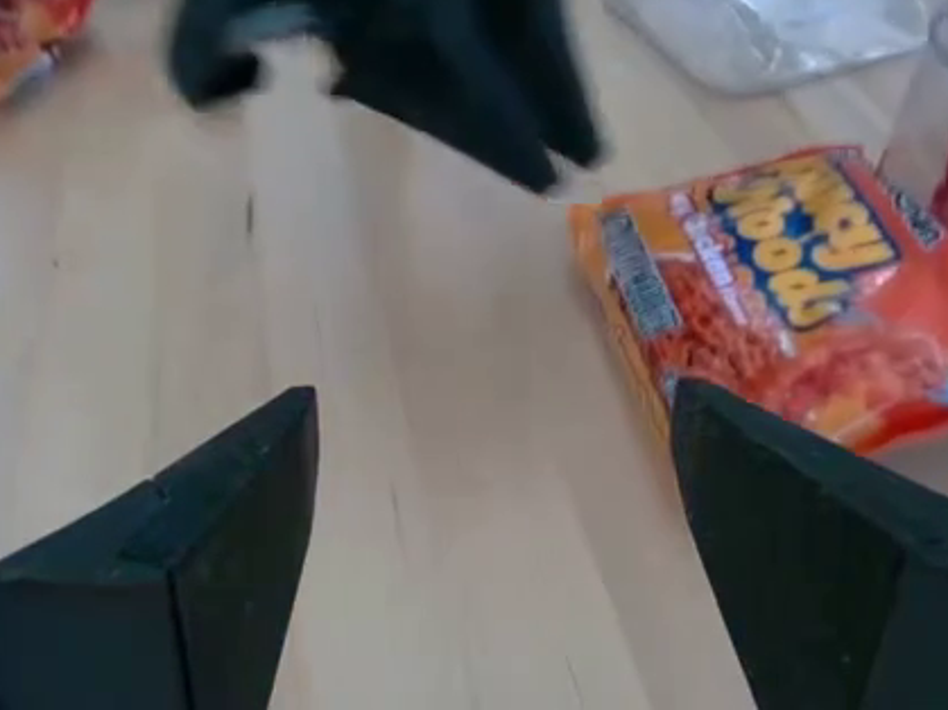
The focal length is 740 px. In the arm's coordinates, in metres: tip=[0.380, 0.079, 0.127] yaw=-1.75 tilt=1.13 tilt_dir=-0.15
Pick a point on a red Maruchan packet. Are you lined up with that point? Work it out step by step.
Red Maruchan packet: pixel (30, 19)
Spot straight below the gripper: (493, 690)
Offset right in the image ≈ -0.238 m
Offset up in the image ≈ 0.338 m
Image right, in the arm's axes = (cos(yaw), sin(yaw)) = (cos(-1.75), sin(-1.75)) = (-0.178, -0.984)
Image up, in the arm's axes = (-sin(yaw), cos(yaw)) = (0.984, -0.178)
Move = offset right · image right + offset up · image up = -0.238 · (-0.178, -0.984) + 0.338 · (0.984, -0.178) = (0.375, 0.174) m
Goal = tip + move = (0.380, 0.079) + (0.375, 0.174) = (0.755, 0.253) m
Distance to move = √(0.375² + 0.174²) = 0.413 m
Lined up (within 0.02 m)? 0.413 ≥ 0.02, so no
